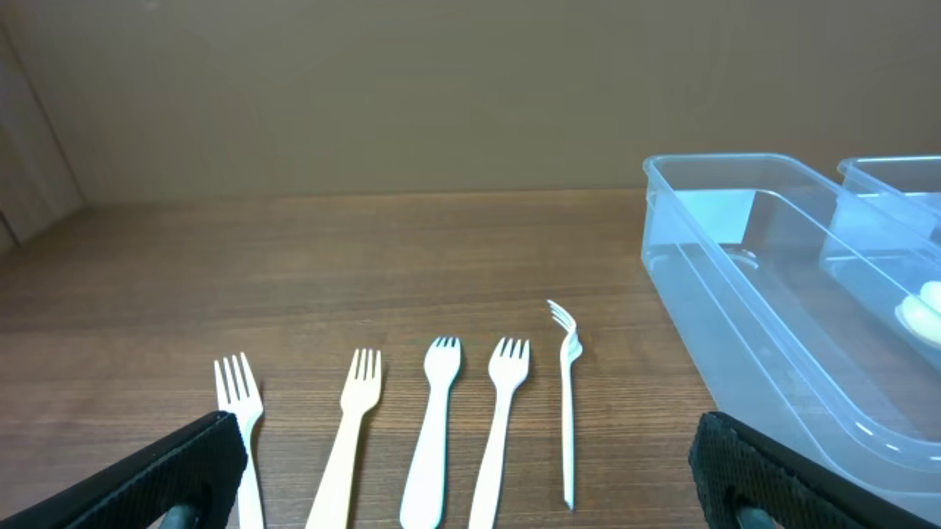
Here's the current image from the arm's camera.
Operator: Looking at this wrist-camera photo, should the end effector go up or down to be pointed right at the thin white utensil at pixel <422, 498>?
Robot: Down.
Operator: does the white fork at pixel <246, 401> fall within 24 in of gripper tips
True or false?
Robot: True.
Operator: Do we move right or left to line up with the thin white utensil at pixel <422, 498>?
Robot: Left.
Operator: how far forward along the tool axis is the thin white utensil at pixel <422, 498> relative to the finger tips
Robot: 4.2 in.
